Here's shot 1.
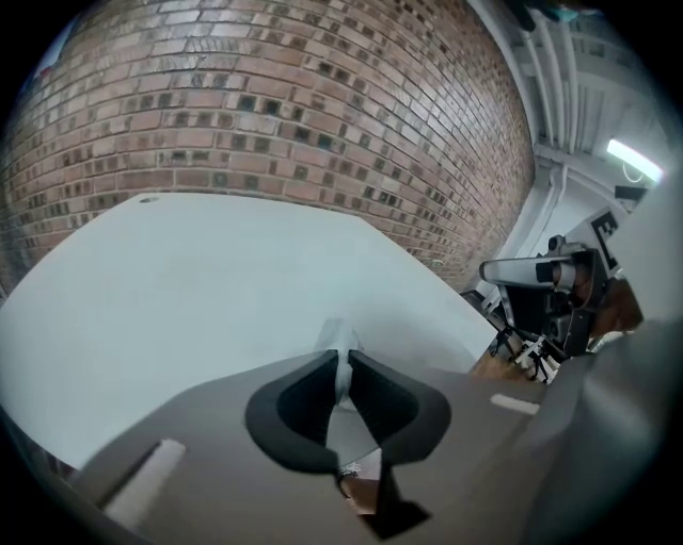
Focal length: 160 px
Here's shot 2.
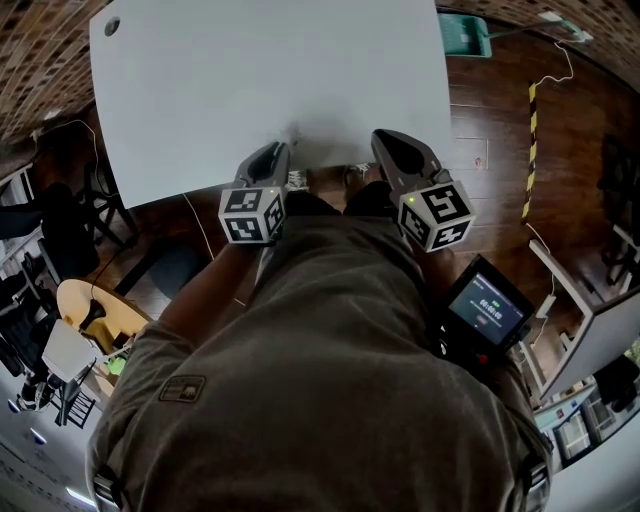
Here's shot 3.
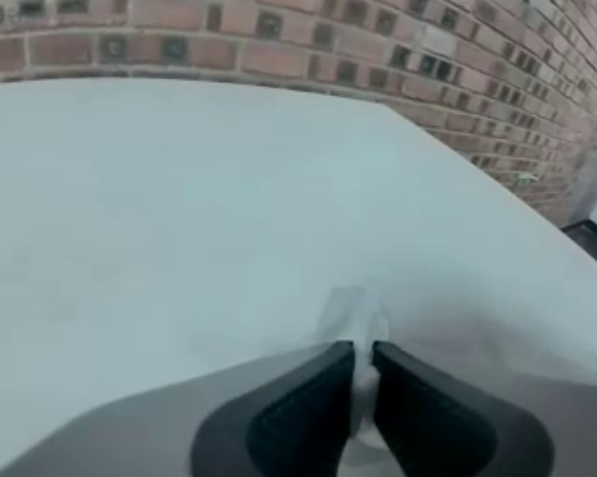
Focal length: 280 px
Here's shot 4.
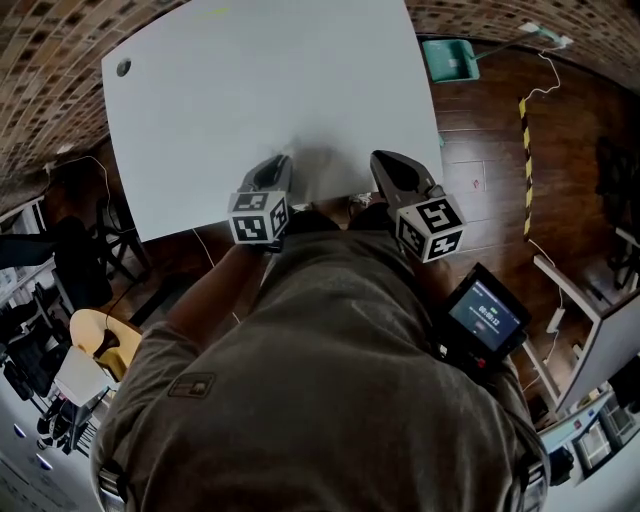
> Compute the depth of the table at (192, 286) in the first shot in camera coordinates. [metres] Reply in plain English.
Roughly 0.139 m from the viewpoint.
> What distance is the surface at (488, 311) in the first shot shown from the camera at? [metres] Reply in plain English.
I'd estimate 1.968 m.
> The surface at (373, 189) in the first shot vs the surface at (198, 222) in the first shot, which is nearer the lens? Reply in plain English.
The surface at (198, 222) in the first shot is closest.
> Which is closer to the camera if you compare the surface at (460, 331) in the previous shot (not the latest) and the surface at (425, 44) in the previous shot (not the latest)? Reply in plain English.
The surface at (460, 331) in the previous shot (not the latest), by the look of it.
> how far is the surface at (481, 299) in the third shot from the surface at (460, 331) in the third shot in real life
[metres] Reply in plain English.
I get 0.038 m.
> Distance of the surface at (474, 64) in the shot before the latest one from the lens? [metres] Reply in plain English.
0.544 m from the camera.
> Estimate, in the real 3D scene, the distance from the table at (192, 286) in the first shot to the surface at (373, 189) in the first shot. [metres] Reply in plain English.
roughly 0.660 m
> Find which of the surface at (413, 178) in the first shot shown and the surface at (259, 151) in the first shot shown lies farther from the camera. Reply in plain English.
The more distant is the surface at (413, 178) in the first shot shown.
